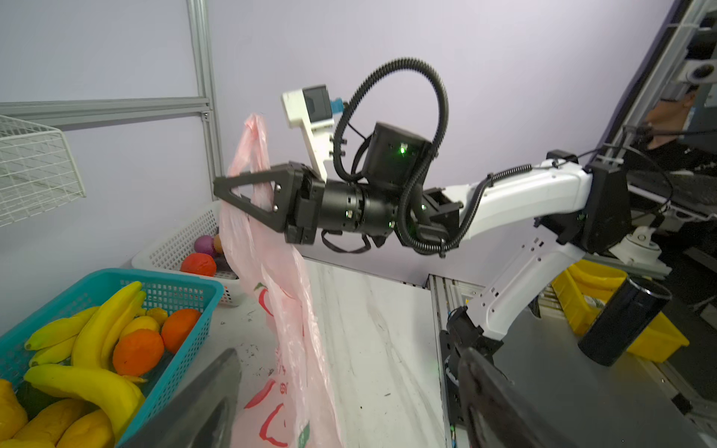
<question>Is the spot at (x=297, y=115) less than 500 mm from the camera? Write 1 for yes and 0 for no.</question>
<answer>1</answer>
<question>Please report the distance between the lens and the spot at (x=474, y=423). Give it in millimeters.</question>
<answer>84 mm</answer>
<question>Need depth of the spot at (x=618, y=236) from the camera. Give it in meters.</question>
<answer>0.340 m</answer>
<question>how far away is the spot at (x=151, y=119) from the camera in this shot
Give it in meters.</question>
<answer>0.578 m</answer>
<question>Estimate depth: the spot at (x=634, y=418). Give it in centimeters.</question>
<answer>50.8 cm</answer>
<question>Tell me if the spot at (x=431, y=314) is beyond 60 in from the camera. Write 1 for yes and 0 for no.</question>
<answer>0</answer>
